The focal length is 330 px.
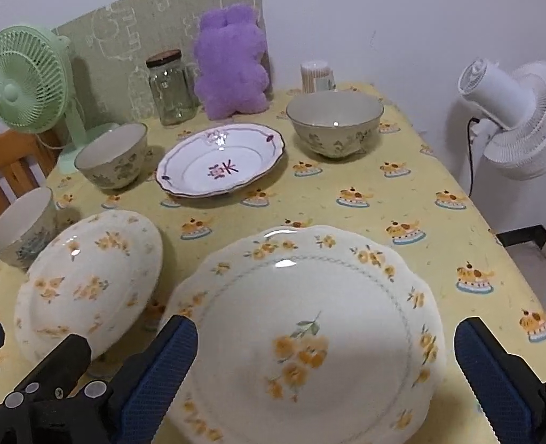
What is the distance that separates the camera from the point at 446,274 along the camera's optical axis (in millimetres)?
272

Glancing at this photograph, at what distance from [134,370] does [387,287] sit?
0.217 meters

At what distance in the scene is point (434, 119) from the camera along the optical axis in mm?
727

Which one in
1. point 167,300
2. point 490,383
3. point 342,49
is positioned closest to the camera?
point 490,383

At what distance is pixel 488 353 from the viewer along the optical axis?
0.248ft

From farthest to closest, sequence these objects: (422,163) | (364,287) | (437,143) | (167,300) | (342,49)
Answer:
(437,143) → (342,49) → (422,163) → (167,300) → (364,287)

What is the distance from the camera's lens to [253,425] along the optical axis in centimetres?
19.8

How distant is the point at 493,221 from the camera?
0.997m

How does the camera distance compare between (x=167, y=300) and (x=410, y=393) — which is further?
(x=167, y=300)

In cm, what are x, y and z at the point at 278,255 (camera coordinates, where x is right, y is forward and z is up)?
(0.5, 29.7, -3.0)

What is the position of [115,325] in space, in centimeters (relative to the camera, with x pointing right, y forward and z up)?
(-13.9, 25.1, -8.6)

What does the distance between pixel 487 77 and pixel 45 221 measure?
2.446ft

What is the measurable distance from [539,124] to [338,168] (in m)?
0.441

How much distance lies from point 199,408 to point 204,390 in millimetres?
17

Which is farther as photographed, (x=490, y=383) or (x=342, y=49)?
(x=342, y=49)

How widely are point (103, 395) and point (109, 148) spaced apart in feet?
1.643

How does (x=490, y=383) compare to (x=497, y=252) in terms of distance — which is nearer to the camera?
(x=490, y=383)

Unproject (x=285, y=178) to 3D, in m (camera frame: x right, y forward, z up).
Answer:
(0.016, 0.421, 0.056)

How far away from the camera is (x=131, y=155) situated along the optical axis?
16.68 inches

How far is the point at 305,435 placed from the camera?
7.38 inches

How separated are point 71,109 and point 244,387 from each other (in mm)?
603

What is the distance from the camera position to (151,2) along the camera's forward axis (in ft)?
1.733

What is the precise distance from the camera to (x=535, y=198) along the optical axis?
0.931 m
